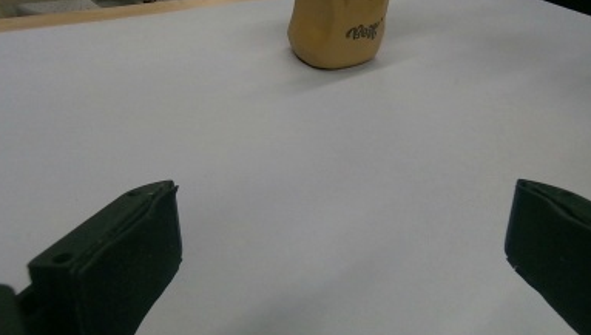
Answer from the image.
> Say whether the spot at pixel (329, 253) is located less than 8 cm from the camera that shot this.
no
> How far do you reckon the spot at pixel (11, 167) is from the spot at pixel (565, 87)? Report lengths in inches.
16.8 in or so.
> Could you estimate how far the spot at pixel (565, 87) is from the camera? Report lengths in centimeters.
I'd say 30.1 cm.
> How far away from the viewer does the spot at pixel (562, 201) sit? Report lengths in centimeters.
The camera is 7.2 cm from the spot at pixel (562, 201).
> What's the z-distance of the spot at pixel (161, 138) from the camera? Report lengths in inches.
Approximately 8.2 in.
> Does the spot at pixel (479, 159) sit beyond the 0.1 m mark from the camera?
yes
